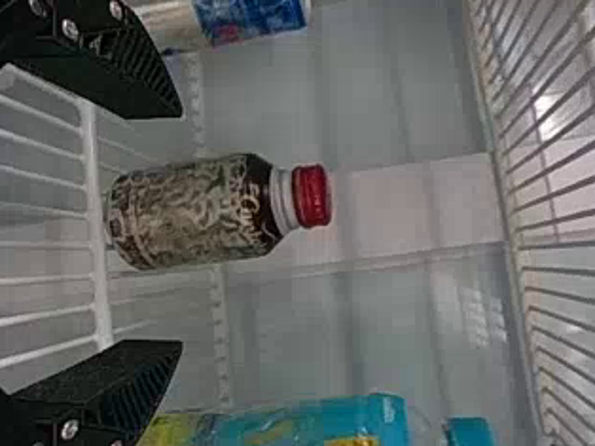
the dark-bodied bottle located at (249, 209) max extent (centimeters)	13
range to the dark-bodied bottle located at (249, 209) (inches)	9
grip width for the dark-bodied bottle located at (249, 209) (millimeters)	60
